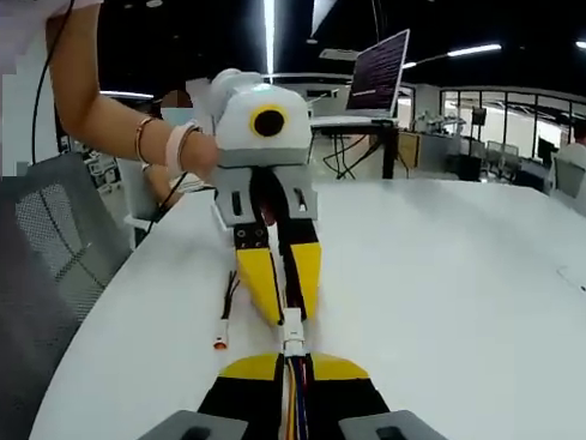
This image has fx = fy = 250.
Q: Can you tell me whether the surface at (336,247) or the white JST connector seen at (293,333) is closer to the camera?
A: white JST connector seen at (293,333)
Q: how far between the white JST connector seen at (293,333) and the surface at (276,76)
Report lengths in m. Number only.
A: 6.697
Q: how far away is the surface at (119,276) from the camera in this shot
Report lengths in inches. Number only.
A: 9.8
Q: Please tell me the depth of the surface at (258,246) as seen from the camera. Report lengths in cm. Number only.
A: 16.1
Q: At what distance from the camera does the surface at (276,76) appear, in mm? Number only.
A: 5673
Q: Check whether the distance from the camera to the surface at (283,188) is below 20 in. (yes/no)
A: yes
